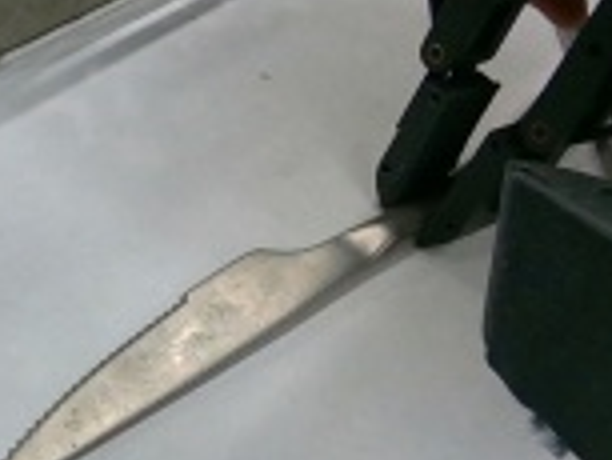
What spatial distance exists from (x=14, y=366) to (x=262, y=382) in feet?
0.189

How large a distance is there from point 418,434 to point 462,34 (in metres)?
0.100

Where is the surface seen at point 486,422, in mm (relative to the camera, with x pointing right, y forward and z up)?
(39, 220, -43)

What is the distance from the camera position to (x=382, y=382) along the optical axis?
219 millimetres

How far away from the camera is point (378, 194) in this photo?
0.263 metres

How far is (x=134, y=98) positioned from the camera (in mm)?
265

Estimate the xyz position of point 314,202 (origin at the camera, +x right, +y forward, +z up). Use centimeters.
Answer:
(0.1, 25.4, 0.8)

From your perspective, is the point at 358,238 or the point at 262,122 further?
the point at 262,122

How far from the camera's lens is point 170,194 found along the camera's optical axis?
0.242 m

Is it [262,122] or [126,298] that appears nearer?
[126,298]

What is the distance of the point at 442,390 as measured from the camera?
222 millimetres

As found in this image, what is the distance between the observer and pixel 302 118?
278mm

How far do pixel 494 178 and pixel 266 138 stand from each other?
67mm

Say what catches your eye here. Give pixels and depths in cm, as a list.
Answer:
- knife [190,338]: 21.2 cm

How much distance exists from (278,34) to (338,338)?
0.414ft

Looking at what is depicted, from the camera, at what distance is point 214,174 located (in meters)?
0.251

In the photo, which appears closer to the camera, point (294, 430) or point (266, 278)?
point (294, 430)

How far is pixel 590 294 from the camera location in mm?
88
